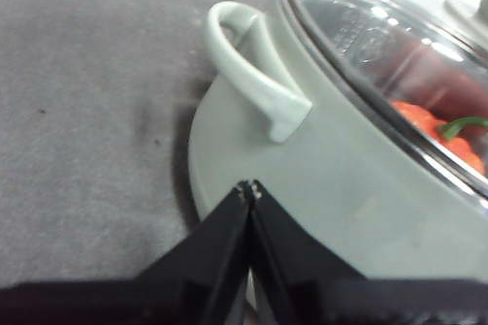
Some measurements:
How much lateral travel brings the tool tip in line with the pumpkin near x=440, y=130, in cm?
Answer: right 12.2 cm
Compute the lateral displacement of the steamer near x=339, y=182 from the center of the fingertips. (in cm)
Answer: right 3.5 cm
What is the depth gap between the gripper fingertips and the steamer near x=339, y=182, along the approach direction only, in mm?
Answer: roughly 49 mm
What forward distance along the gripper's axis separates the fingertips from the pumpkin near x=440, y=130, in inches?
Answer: roughly 6.2 in
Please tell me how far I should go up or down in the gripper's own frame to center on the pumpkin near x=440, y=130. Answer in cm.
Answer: down 4.3 cm
